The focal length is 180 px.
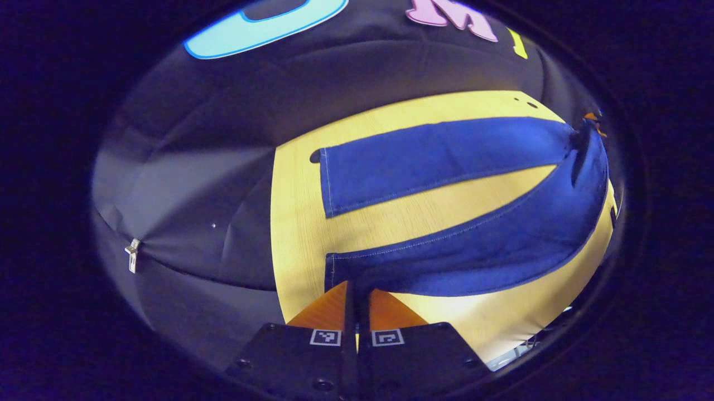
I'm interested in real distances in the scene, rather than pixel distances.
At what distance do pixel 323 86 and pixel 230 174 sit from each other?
382mm

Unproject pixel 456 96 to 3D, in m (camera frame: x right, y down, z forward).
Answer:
(0.332, -0.406, 0.421)

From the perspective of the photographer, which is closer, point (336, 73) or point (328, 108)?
point (336, 73)

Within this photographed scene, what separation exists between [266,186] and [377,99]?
44.1cm

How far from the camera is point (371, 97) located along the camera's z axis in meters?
0.41

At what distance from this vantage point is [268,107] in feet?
1.07

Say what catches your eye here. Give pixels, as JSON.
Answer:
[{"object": "metal clip", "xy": [133, 253]}, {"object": "light wooden table", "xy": [295, 234]}]

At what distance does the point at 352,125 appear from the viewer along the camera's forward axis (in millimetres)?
453

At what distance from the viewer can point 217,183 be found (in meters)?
0.41

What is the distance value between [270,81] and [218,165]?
0.986 feet

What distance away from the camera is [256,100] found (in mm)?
289

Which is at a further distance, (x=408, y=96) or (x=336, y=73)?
(x=408, y=96)

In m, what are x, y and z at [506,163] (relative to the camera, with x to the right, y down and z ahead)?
(0.328, -0.100, 0.276)

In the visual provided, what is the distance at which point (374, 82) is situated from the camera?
0.35 m

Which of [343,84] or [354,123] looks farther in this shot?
[354,123]

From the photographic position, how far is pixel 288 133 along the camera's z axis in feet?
1.49

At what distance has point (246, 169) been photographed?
1.517 ft

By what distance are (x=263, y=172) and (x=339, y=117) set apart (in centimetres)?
30.3
